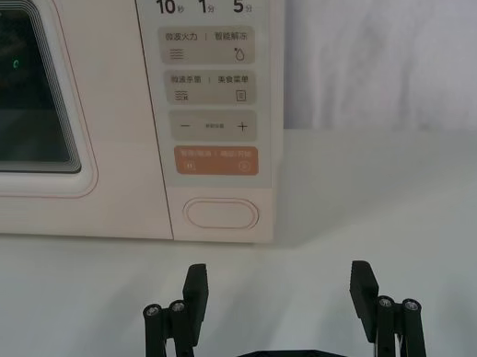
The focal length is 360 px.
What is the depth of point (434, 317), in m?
0.242
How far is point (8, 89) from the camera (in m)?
0.247
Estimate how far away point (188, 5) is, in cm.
20.9
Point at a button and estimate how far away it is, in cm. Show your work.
Location: (203, 213)
Edge pixels: (183, 212), (258, 214)
Size in the image = √((258 − 183)² + (214 − 212)²) = 75 px
Physical size ≈ 5.7 cm
Distance = focal length × physical size ÷ size in the image = 360 × 5.7 ÷ 75 = 27.4 cm
